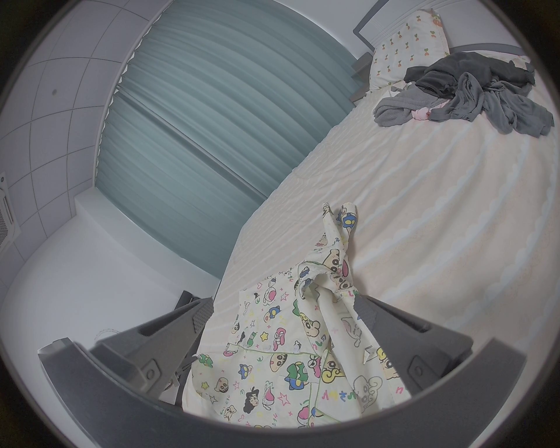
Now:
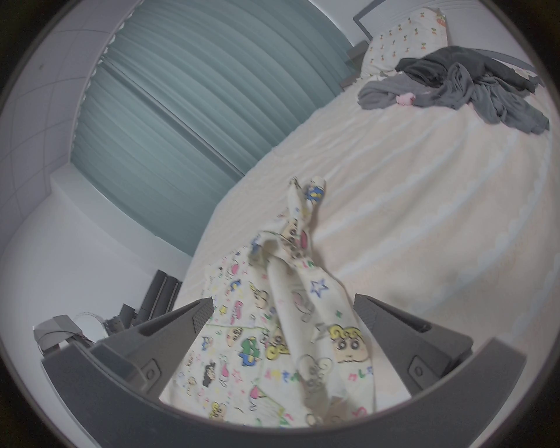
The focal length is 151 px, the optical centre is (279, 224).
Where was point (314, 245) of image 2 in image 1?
[355, 273]
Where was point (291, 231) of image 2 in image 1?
[334, 261]
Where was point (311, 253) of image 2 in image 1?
[352, 281]
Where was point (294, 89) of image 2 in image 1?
[307, 109]
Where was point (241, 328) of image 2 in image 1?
[285, 354]
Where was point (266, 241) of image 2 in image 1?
[317, 275]
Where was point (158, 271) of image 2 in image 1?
[184, 292]
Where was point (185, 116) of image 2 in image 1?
[204, 144]
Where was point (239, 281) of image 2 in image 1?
[278, 307]
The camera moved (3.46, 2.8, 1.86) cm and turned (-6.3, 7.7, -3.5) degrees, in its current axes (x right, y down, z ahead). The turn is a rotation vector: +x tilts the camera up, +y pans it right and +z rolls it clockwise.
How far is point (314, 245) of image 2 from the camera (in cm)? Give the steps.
In image 1: (355, 273)
Lens distortion: too large to triangulate
Depth ≈ 24.1 cm
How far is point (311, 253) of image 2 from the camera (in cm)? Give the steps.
In image 1: (352, 281)
Lens distortion: too large to triangulate
Depth ≈ 23.5 cm
